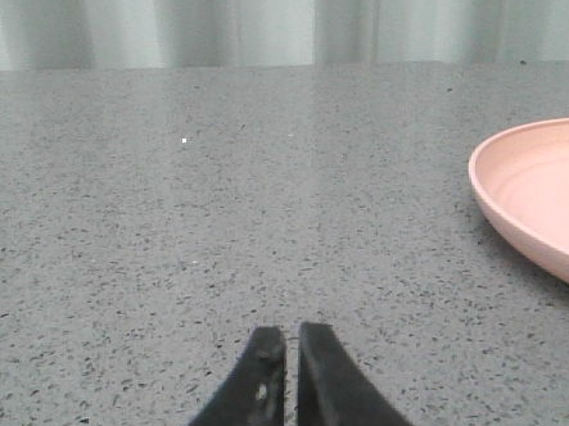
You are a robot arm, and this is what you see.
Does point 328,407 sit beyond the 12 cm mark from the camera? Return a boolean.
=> False
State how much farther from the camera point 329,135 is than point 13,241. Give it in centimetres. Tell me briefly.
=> by 13.4 cm
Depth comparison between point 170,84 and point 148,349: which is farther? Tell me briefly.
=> The more distant is point 170,84.
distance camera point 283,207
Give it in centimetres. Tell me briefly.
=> I'd estimate 34.3 cm.
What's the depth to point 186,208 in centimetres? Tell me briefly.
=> The camera is 34.2 cm from point 186,208.
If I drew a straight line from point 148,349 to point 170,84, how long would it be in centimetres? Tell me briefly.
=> I'd say 38.4 cm.
